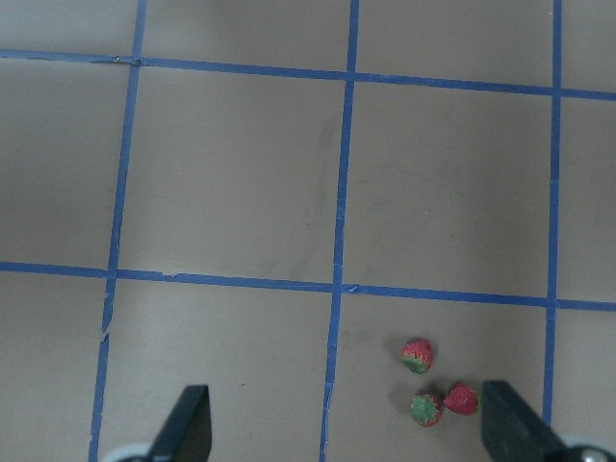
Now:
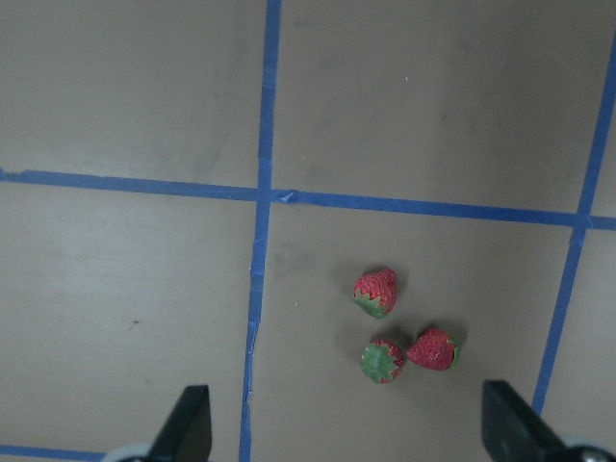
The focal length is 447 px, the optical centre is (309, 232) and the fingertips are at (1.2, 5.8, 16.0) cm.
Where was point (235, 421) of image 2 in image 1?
out of view
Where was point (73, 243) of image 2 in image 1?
[204, 325]
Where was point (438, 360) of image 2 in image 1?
[467, 404]
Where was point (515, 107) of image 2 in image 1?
[496, 229]
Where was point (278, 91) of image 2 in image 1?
[346, 221]
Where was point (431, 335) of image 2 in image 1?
[460, 387]
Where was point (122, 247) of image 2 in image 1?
[238, 327]
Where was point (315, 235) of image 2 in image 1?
[372, 315]
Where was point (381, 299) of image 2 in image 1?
[423, 358]
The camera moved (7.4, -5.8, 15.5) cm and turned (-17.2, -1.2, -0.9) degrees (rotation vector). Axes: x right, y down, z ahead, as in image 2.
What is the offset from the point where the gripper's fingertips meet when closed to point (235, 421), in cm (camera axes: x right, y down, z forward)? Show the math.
In image 1: out of view, so can't triangulate
Depth by eye ≈ 37.3 cm
Right of the camera = (x - centre x) × depth / focal length = (235 - 309) × 37.3 / 447 = -6.2 cm
Down from the camera = (y - centre y) × depth / focal length = (421 - 232) × 37.3 / 447 = 15.8 cm
Offset = (right, down, depth) - fingertips = (-6.2, 15.8, 37.3) - (1.2, 5.8, 16.0) = (-7.4, 10.0, 21.3) cm
Would closing now pinch that exact spot? no
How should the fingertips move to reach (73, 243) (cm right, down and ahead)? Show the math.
In image 1: (204, 325)
Lens distortion: small
Corrected for the turn = (204, 325) rotated by (17.2, 1.2, 0.9) degrees = (215, 188)
Shift in x = 215 - 73 = 142 px
Pixels from centre = 215 - 309 = -94 px
Depth = (focal length × move right - pixels from centre × move ahead) / shift = (447 × 7.4 - (-94) × 15.5) / 142 = (3307.8 - (-1457)) / 142 = 4764.8 / 142 = 33.6 cm
Right of the camera = (x - centre x) × depth / focal length = (73 - 309) × 33.6 / 447 = -17.7 cm
Down from the camera = (y - centre y) × depth / focal length = (243 - 232) × 33.6 / 447 = 0.8 cm
Offset = (right, down, depth) - fingertips = (-17.7, 0.8, 33.6) - (1.2, 5.8, 16.0) = (-18.9, -5.0, 17.6) cm
Would closing now pinch that exact spot? no
